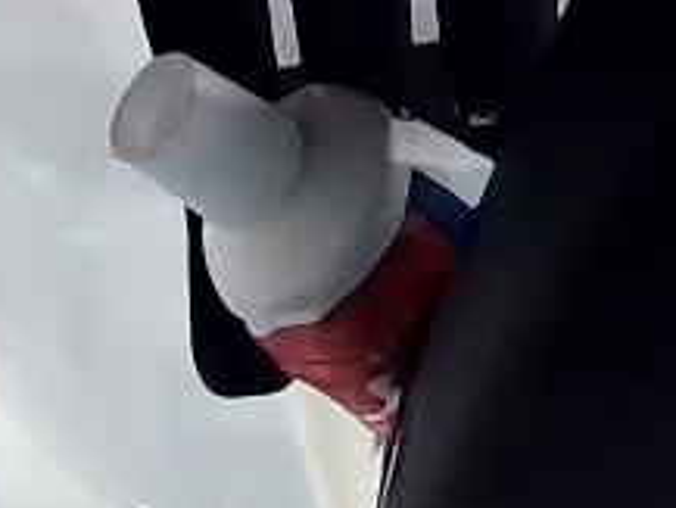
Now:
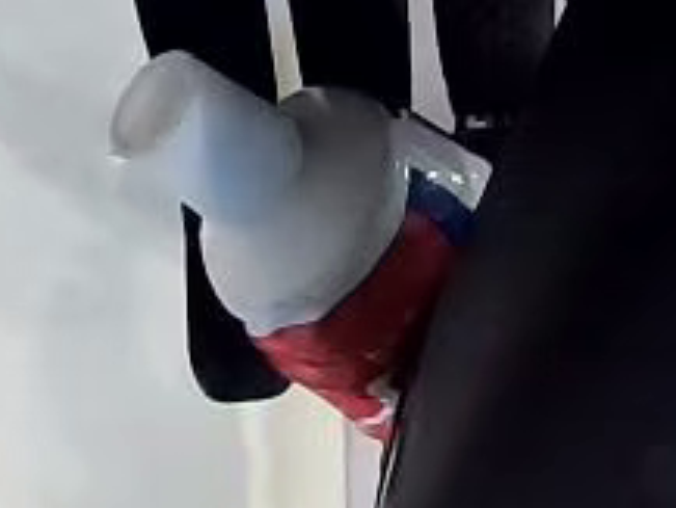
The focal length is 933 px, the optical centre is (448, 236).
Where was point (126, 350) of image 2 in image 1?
[146, 299]
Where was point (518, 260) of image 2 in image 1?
on the gripper
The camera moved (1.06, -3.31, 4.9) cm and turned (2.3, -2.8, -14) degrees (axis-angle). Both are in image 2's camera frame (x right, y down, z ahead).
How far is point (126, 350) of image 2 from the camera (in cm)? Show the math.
In image 1: (146, 299)
Lens distortion: small
Without the rotation = (146, 299) rotated by (-2.3, 2.8, 14) degrees = (184, 267)
Disparity in y = 267 - 350 = -83 px
Pixels from centre = 267 - 236 = 31 px
Depth = (focal length · move down - pixels from centre · move ahead) / disparity = (933 · (-3.31) - 31 · 4.9) / (-83) = (-3088.23 - 151.9) / (-83) = -3240.13 / (-83) = 39.0 cm
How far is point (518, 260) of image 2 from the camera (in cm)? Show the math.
In image 1: it moves with the camera, so can't triangulate
Depth by eye ≈ 6.3 cm
